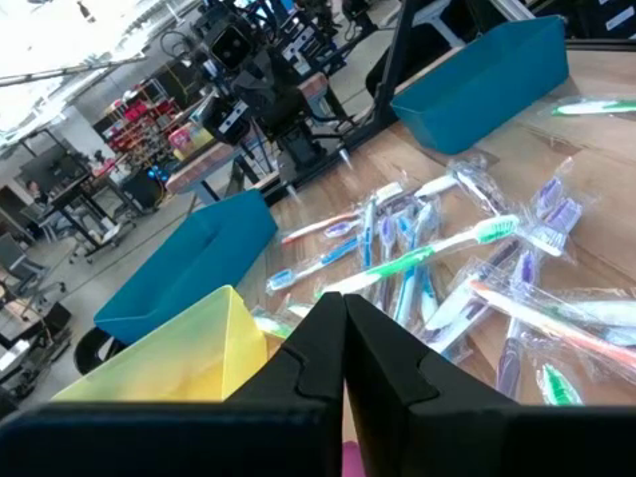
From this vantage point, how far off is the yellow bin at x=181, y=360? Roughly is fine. About 471 mm.
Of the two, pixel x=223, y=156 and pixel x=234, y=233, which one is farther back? Pixel x=223, y=156.
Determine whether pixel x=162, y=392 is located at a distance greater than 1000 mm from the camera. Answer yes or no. No.
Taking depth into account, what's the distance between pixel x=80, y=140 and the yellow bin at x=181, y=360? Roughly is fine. About 5077 mm.
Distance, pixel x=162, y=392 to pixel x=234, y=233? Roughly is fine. About 233 mm.
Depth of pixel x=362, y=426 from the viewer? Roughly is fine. About 85 mm.
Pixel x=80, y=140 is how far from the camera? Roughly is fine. About 4728 mm.
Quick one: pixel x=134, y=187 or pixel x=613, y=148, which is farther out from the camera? Pixel x=134, y=187.
